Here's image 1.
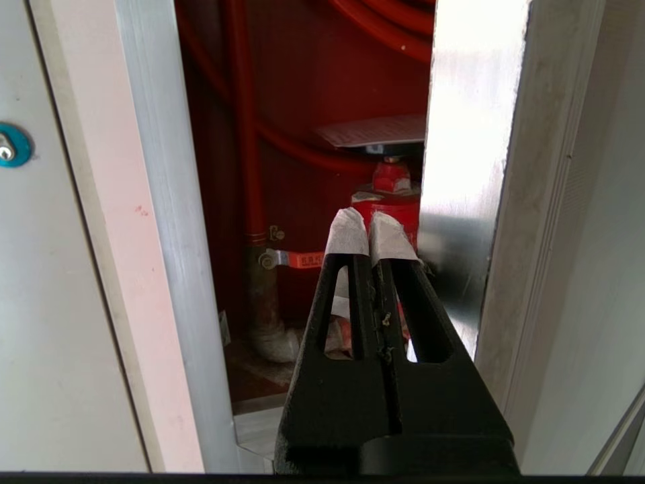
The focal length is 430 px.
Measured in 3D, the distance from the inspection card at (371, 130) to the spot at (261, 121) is 12.6 cm.
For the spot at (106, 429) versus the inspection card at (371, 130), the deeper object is the spot at (106, 429).
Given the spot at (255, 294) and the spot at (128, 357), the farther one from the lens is the spot at (128, 357).
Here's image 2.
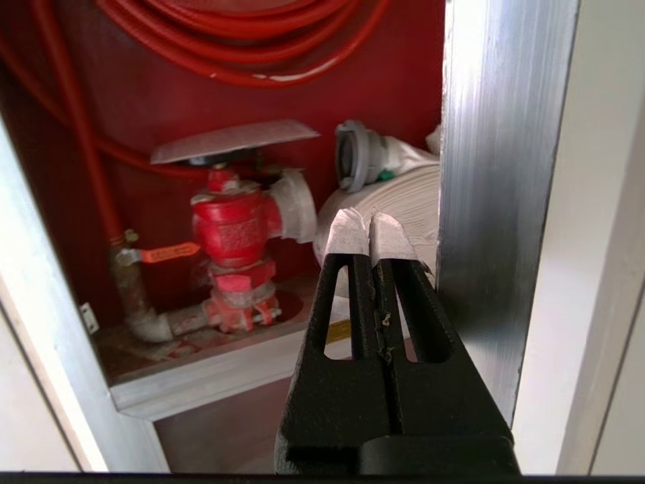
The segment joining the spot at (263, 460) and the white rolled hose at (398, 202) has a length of 47.2 cm.
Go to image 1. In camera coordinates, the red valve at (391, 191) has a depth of 47.8 cm.
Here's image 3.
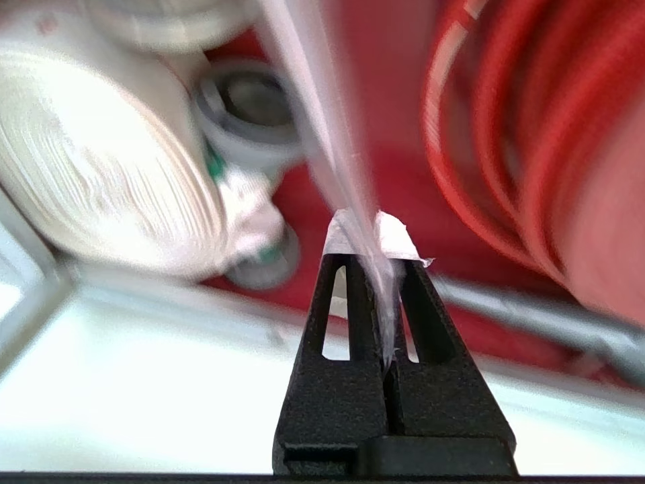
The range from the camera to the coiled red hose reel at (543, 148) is 25.8 cm.
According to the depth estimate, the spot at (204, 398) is 48.8 cm from the camera.
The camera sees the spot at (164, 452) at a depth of 45.7 cm.
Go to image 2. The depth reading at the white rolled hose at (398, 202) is 66.8 cm.
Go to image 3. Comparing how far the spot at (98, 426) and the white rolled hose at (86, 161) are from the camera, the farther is the spot at (98, 426).
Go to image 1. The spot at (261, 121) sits 49.6 cm from the camera.
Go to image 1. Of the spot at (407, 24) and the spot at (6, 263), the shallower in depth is the spot at (407, 24).
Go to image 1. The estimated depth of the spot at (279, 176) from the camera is 53.5 cm.
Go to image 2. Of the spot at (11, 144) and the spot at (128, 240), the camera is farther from the spot at (128, 240).
